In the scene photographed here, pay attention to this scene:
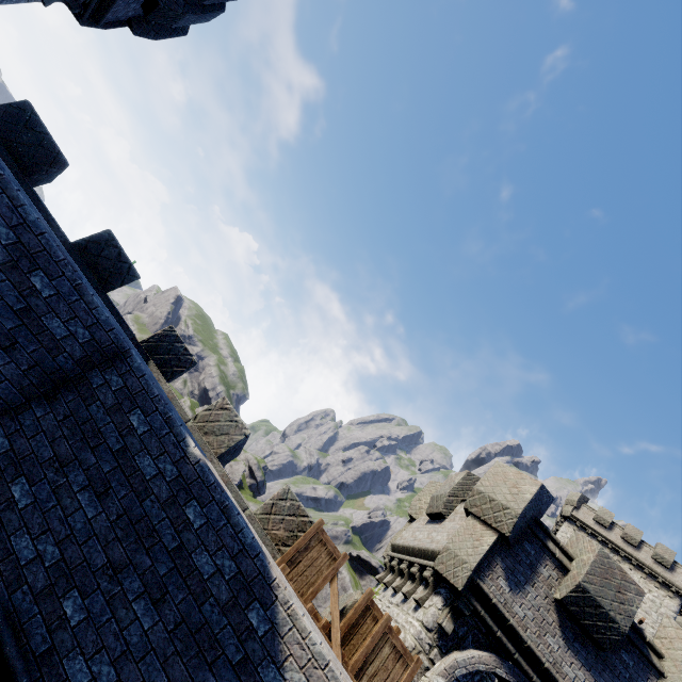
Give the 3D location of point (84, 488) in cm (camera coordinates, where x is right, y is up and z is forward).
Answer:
(-339, -195, 451)

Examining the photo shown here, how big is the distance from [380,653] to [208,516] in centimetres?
573

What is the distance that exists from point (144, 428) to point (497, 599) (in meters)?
9.03

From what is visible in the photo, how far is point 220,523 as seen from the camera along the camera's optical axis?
4.57 metres

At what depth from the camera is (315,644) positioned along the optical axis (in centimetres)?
415

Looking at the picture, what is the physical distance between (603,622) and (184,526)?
10.0 meters

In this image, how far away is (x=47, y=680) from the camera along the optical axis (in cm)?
365

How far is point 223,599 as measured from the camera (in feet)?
13.8

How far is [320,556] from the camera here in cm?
793

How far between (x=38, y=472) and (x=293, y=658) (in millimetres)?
4012

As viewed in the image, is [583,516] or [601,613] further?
[583,516]

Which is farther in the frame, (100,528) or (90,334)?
(90,334)

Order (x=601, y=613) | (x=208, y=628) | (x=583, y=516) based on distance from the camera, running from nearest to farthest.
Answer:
(x=208, y=628)
(x=601, y=613)
(x=583, y=516)

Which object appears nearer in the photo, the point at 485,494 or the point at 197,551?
the point at 197,551

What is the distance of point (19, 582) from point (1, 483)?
1.23 m

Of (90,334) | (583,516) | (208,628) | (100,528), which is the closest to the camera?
(208,628)

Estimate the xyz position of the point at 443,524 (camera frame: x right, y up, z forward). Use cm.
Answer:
(329, -589, 1092)

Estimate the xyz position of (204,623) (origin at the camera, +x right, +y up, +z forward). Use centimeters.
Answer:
(-163, -338, 407)

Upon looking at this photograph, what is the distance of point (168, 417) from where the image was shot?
510 cm

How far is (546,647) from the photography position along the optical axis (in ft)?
26.4

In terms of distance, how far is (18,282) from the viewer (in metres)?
4.61

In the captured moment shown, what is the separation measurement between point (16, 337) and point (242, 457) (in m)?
73.3

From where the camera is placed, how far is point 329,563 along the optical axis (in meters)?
7.93
